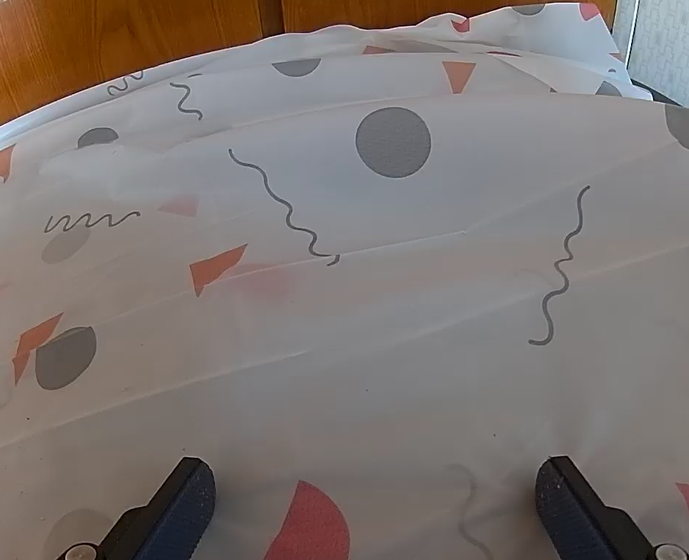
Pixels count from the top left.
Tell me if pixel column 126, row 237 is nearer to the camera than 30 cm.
yes

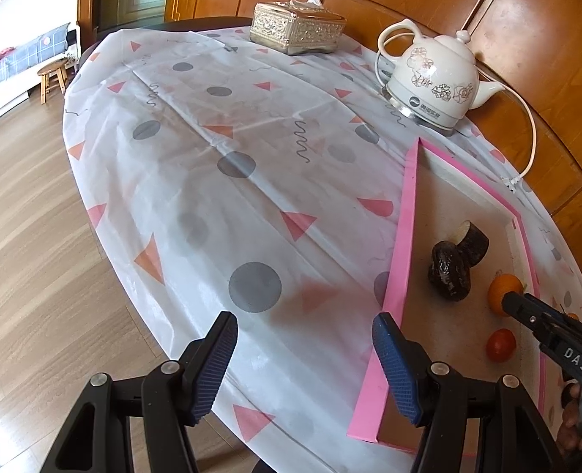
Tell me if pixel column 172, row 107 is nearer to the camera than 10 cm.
no

